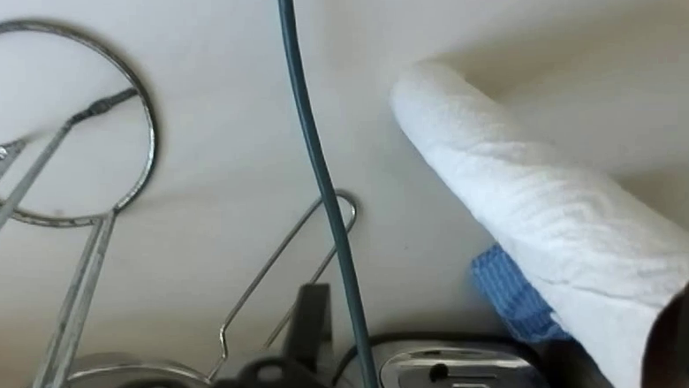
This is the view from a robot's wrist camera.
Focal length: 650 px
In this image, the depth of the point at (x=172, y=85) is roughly 402 millimeters.
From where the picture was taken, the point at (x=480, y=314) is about 514 millimeters away.
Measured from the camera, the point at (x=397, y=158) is 446 millimeters away.
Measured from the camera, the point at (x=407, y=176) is 453 millimeters away.
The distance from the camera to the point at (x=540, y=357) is 516 millimeters.
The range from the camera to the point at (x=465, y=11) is 411 millimeters.
